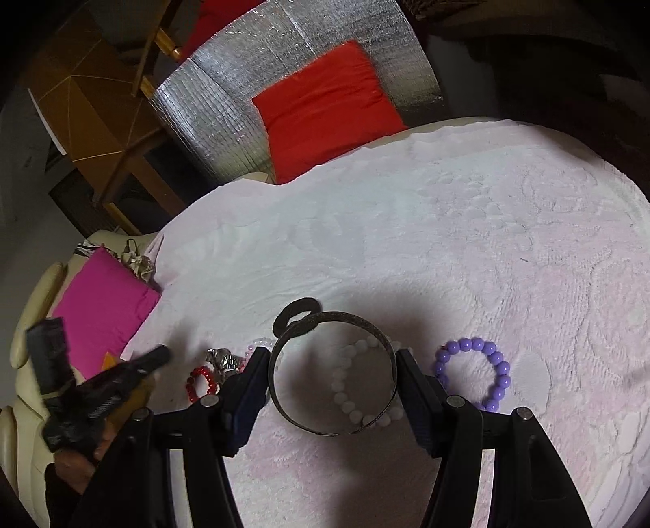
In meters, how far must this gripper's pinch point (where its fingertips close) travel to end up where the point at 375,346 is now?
0.068

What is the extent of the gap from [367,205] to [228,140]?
33.39 inches

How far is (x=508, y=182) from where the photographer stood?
0.704 ft

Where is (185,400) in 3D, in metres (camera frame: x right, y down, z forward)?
(-0.188, 0.149, 0.264)

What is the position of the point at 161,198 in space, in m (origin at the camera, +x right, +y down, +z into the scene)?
(-0.697, -0.366, 0.821)

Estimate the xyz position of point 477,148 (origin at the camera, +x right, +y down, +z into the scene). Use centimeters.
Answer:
(22.1, -20.6, 28.1)

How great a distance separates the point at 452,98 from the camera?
596mm

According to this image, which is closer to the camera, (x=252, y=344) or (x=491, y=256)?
(x=491, y=256)

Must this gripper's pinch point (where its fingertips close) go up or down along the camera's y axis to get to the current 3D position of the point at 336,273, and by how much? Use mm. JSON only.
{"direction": "up", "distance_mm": 49}

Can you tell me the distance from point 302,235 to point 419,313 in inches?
8.35

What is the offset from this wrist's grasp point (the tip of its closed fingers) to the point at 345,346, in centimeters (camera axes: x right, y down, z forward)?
(1.3, 1.2, 6.9)

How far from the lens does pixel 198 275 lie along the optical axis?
1.580ft

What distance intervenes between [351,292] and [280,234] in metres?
0.201

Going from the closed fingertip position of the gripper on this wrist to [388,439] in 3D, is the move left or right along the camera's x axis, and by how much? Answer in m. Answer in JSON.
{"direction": "right", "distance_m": 0.038}

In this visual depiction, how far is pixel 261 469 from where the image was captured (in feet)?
0.525

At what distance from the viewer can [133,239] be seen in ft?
2.534

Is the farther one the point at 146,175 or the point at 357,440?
the point at 146,175

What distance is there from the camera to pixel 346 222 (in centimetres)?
31.0

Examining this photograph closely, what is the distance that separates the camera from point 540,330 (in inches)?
4.98

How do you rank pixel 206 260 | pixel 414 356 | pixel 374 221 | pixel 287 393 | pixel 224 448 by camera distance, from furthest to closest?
1. pixel 206 260
2. pixel 374 221
3. pixel 287 393
4. pixel 414 356
5. pixel 224 448

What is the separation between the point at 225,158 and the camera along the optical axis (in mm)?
900

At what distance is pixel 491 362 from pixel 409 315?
0.076 meters

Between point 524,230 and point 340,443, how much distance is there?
237mm

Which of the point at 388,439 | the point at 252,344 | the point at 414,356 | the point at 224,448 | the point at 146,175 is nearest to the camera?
the point at 224,448

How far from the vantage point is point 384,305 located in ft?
0.673

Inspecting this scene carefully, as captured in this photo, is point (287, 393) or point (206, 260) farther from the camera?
point (206, 260)

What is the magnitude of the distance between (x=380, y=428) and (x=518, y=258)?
17.2cm
